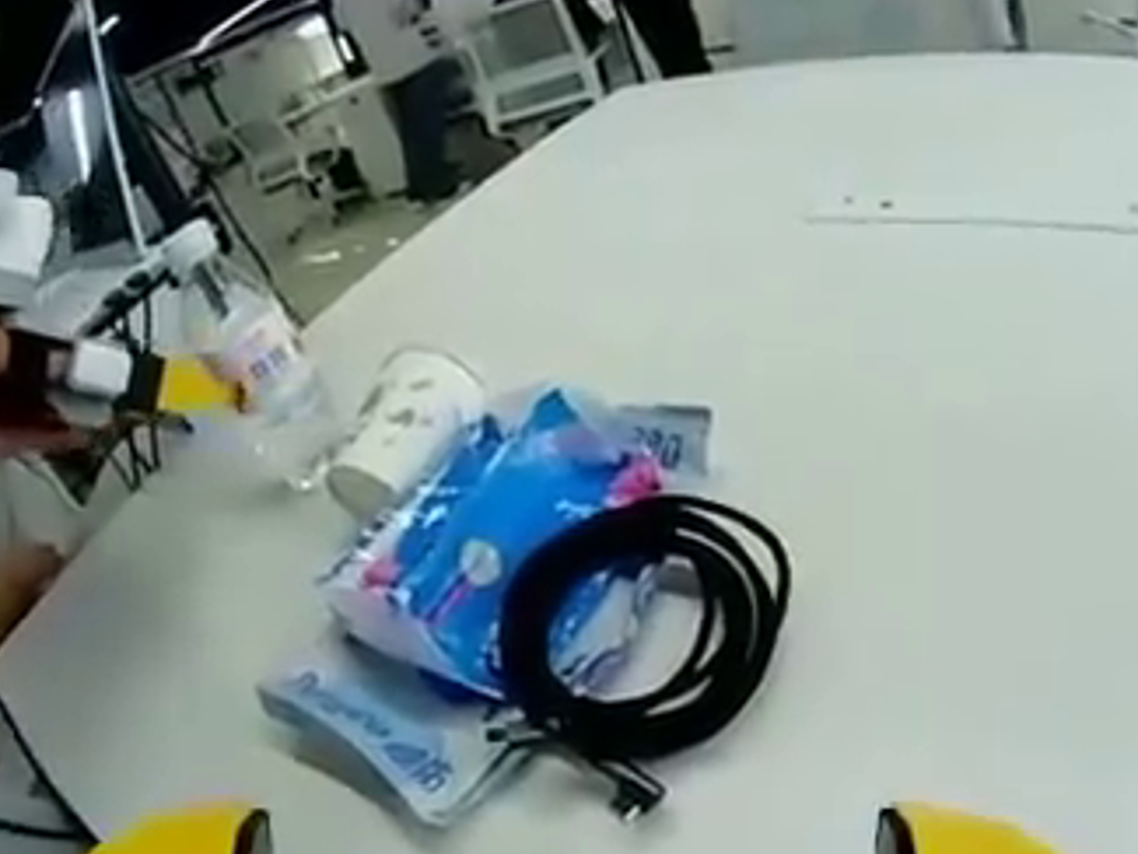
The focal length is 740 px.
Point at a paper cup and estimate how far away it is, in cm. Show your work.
Position in the image: (421, 404)
Edge pixels: (335, 499), (458, 360)
Span in the image = √((458 - 335)² + (499 - 360)²) = 186 px
Real span ≈ 9.6 cm
Distance = focal length · real span / span in the image = 740 · 9.6 / 186 = 38.2 cm
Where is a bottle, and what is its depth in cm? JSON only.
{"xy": [243, 330], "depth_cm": 38.6}
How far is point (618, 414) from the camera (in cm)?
33.8
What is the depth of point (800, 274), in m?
0.45
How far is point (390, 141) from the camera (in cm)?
387.0
